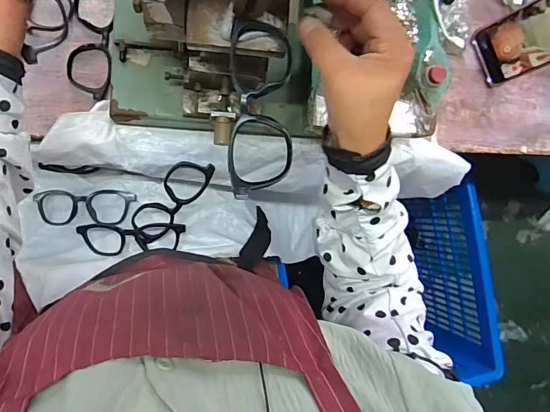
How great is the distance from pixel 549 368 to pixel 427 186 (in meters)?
1.296

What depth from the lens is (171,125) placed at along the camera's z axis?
43.8cm

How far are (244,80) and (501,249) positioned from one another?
4.576 feet

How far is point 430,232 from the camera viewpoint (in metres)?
1.141

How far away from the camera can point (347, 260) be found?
38.6 cm

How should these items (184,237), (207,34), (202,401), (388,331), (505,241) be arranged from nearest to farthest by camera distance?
(202,401), (207,34), (388,331), (184,237), (505,241)

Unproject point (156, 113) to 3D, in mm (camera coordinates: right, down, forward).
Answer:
(-128, -100, 429)

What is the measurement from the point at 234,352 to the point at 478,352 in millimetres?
924

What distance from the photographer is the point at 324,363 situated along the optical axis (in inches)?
11.30

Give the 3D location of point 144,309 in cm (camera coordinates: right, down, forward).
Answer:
(-9.9, 7.8, 29.9)

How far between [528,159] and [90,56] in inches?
56.57

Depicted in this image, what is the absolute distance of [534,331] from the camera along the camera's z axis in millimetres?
1486

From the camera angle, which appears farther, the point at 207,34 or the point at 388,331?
the point at 388,331

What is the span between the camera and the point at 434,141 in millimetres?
561

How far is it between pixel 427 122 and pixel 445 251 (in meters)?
0.713

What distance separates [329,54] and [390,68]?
0.044 m

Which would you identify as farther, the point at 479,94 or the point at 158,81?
the point at 479,94

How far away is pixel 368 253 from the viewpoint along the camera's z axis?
0.368 metres

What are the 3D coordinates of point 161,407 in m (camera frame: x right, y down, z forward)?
(-0.070, 0.125, 0.246)

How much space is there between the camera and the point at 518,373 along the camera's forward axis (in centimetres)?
145.9

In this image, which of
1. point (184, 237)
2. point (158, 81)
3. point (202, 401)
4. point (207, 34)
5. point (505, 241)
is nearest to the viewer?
point (202, 401)

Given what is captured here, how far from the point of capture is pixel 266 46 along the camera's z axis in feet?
1.026
